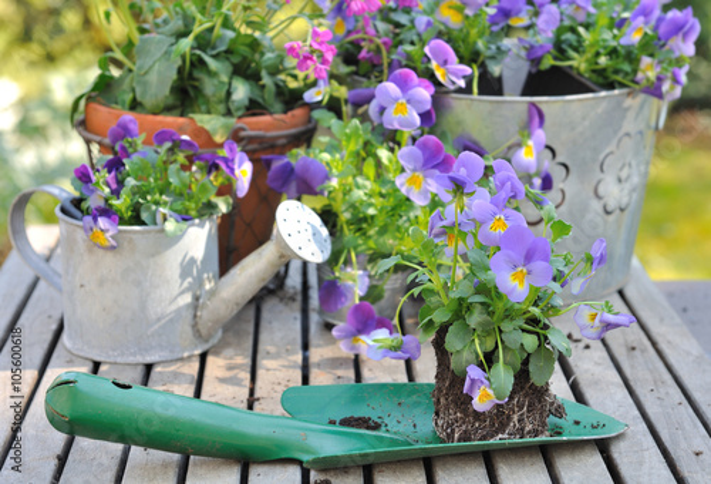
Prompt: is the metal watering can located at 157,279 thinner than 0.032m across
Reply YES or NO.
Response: NO

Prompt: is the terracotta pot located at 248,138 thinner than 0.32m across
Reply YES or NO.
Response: YES

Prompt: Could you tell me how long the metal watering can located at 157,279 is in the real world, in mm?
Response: about 158mm

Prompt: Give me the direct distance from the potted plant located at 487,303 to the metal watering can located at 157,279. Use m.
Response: about 0.195m

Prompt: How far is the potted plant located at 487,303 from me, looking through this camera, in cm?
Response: about 64.0cm

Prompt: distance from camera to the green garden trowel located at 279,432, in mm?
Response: about 653mm

